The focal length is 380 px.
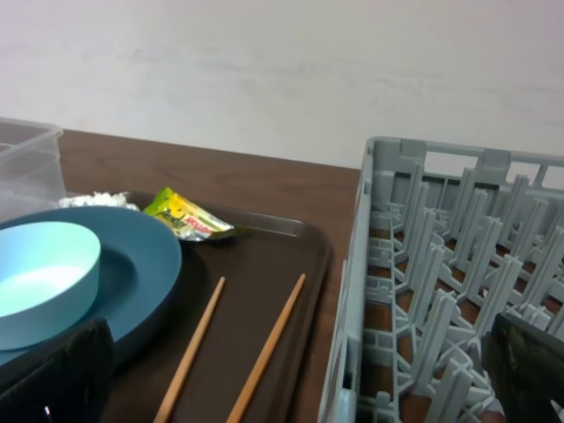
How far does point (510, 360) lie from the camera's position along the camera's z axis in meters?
0.084

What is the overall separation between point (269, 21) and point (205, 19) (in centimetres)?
10.1

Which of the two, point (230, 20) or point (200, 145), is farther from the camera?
point (200, 145)

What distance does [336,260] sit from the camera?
0.406 m

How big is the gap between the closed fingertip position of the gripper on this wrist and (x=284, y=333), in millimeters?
230

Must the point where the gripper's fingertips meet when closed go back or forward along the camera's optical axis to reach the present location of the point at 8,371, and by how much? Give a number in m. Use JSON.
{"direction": "back", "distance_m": 0.024}

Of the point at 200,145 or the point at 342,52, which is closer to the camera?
the point at 342,52

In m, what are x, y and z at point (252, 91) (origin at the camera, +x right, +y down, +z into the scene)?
(-0.047, -0.190, 0.603)

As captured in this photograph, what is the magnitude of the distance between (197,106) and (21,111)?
14.53 inches

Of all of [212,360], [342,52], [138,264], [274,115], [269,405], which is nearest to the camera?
[269,405]

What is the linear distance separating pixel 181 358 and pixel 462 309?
24.4 cm

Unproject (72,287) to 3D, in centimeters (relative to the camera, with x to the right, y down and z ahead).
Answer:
(-15.4, 5.6, 28.3)

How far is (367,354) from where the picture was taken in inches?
11.21

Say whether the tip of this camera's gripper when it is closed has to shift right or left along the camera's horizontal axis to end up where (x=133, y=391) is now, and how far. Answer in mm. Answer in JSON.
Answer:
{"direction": "left", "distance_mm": 105}

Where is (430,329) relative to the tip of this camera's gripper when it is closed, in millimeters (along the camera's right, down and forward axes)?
(91, 40, 142)

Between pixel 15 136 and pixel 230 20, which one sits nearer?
pixel 15 136

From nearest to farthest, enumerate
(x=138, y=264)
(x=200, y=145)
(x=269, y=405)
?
(x=269, y=405) → (x=138, y=264) → (x=200, y=145)

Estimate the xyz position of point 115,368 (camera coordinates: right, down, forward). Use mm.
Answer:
(-121, 115, 281)

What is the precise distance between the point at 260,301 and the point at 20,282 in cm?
21.3

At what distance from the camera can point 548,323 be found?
0.294 m

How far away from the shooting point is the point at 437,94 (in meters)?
0.538

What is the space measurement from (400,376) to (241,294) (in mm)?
156

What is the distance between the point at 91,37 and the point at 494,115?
2.108 ft

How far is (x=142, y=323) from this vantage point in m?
0.260

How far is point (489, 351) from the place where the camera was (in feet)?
0.309

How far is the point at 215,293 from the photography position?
1.143 ft

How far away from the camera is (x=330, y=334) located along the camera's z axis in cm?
31.6
